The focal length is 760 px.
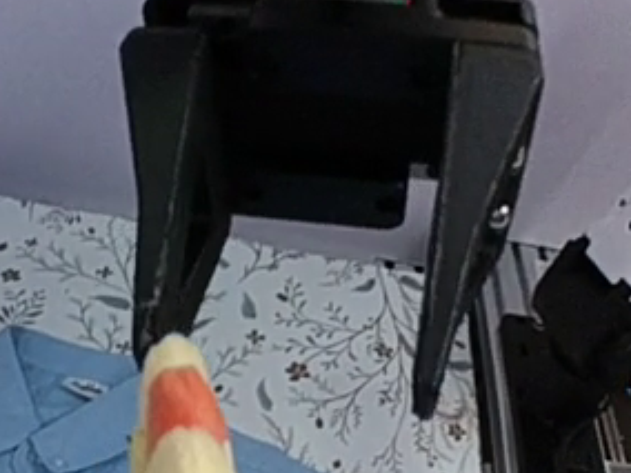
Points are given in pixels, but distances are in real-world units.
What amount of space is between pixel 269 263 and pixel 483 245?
1.681 ft

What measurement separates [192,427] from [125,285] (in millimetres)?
532

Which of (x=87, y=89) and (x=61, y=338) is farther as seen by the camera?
(x=87, y=89)

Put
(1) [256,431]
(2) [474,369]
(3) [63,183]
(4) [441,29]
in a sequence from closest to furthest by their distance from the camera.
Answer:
(4) [441,29]
(1) [256,431]
(2) [474,369]
(3) [63,183]

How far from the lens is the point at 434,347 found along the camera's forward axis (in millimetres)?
153

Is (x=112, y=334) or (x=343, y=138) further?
(x=112, y=334)

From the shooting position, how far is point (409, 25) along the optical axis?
17.6cm

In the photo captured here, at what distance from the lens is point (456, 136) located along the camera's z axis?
16.3cm

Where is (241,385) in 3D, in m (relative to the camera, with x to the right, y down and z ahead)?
(-0.054, 0.110, 0.549)

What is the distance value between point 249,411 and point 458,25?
1.326 ft

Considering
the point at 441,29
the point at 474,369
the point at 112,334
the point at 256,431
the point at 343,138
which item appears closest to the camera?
the point at 441,29

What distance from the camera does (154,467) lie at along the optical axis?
0.305 ft

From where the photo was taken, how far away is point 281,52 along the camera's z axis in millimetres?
180

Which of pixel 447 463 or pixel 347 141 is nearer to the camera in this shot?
pixel 347 141

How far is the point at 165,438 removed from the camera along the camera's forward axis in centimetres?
9.5

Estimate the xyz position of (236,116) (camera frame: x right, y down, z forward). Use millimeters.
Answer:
(-21, -33, 204)

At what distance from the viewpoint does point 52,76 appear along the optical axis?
666 millimetres

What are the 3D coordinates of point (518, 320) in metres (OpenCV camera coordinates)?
(0.178, 0.073, 0.645)

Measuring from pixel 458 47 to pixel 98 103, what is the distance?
56.7 cm

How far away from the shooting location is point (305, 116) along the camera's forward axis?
199 mm

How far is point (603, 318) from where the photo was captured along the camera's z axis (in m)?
0.48

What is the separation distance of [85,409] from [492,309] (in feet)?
1.20

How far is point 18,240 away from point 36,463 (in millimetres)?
244
